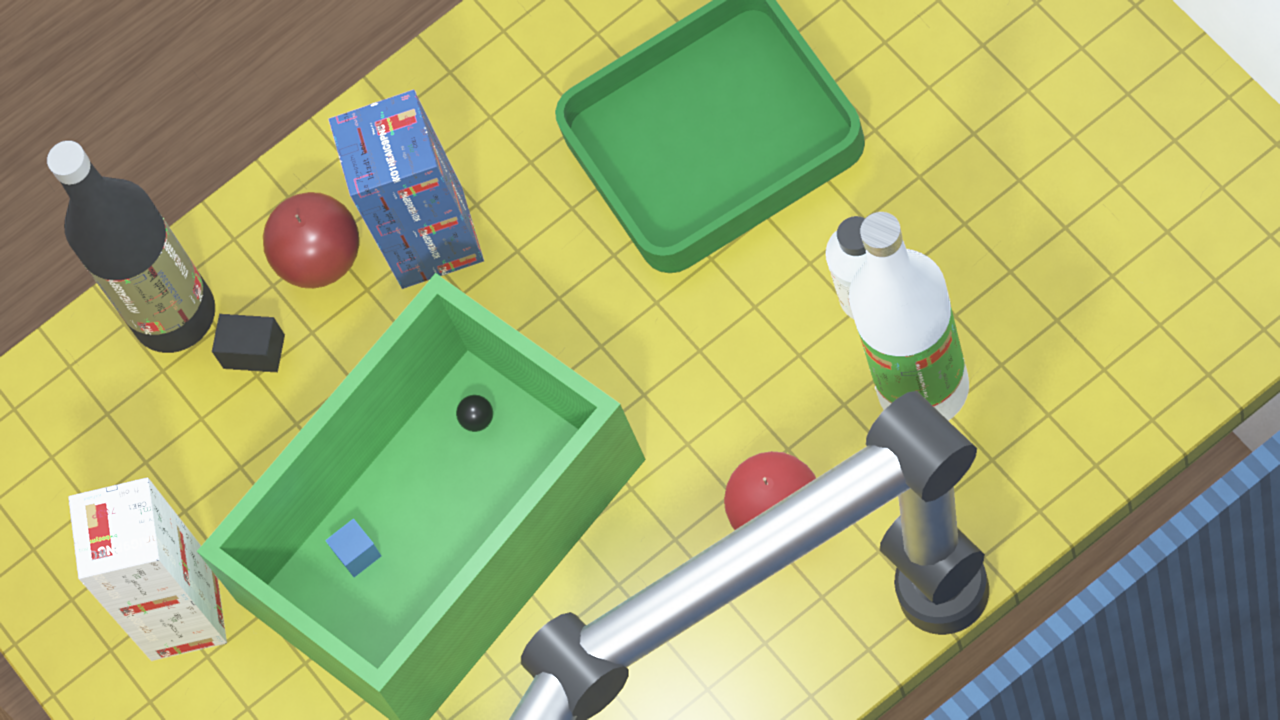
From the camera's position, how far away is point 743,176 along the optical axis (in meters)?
3.272

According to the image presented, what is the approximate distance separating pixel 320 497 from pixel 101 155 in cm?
137.0

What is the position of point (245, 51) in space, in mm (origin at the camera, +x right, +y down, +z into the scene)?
(-459, -359, 4481)

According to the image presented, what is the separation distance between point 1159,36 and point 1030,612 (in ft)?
3.113

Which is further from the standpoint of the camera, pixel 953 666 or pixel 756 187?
pixel 953 666

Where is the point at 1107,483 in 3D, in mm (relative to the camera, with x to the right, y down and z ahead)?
(377, 100, 3107)

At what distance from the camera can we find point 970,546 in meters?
2.987

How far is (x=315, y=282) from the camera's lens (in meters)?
3.262

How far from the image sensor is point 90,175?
306.4 cm

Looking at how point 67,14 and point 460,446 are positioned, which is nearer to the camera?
point 460,446

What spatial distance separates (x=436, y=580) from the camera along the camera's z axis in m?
3.172

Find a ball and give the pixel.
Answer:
(474, 413)

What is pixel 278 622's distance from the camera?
3107 millimetres

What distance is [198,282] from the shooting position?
10.711ft

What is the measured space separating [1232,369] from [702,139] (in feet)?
1.637

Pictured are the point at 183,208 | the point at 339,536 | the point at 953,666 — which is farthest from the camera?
the point at 183,208

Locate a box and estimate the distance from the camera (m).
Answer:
[146, 569], 3.020 m

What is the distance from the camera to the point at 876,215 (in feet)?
9.525

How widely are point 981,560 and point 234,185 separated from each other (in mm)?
777
